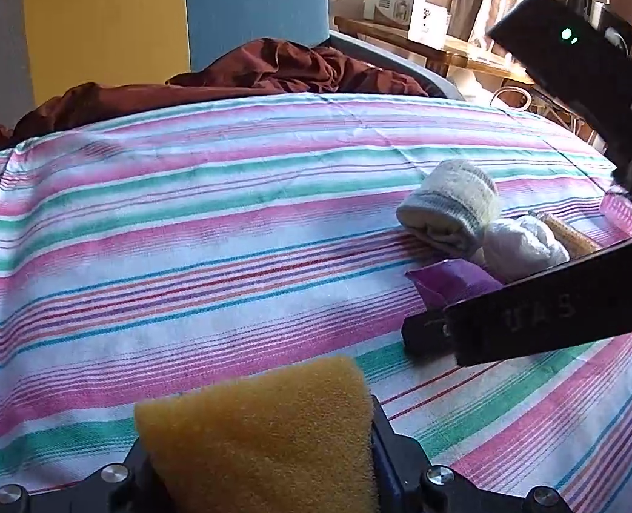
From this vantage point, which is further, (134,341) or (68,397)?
(134,341)

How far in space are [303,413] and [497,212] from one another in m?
0.198

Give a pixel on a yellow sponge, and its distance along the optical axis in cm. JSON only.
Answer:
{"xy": [266, 487], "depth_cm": 7.4}

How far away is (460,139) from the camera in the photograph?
39.7 cm

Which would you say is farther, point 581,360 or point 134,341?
point 581,360

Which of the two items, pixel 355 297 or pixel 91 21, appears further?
pixel 91 21

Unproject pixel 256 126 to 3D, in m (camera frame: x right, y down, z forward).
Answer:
(-0.053, -0.125, 0.336)

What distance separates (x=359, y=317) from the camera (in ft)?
0.595

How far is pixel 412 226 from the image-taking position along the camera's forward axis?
0.761 ft

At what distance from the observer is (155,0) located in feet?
2.127

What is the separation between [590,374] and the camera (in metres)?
0.171

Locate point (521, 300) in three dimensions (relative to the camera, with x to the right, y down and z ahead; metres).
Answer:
(0.055, 0.010, 0.088)

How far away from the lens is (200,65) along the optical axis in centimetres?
78.5

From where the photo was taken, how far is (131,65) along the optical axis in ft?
2.312

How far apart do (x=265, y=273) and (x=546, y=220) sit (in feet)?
0.698

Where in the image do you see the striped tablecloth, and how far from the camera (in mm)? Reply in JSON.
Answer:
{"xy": [157, 257], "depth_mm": 191}

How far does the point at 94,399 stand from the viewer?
12.3 cm

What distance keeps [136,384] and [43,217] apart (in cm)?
16.0

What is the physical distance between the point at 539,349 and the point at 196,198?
8.52 inches
